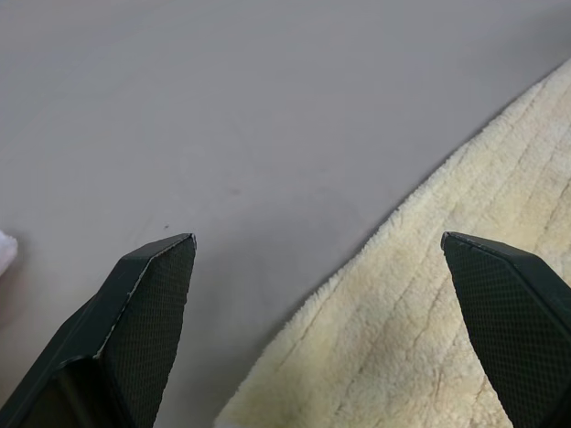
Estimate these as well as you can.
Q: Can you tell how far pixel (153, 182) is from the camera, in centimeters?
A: roughly 21.5 cm
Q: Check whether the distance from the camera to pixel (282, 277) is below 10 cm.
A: no
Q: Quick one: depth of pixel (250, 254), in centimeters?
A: roughly 17.3 cm
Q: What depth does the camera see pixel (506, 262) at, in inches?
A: roughly 2.9 in
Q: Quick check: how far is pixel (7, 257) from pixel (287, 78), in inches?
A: roughly 8.2 in
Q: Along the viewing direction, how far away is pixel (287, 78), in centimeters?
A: roughly 27.2 cm
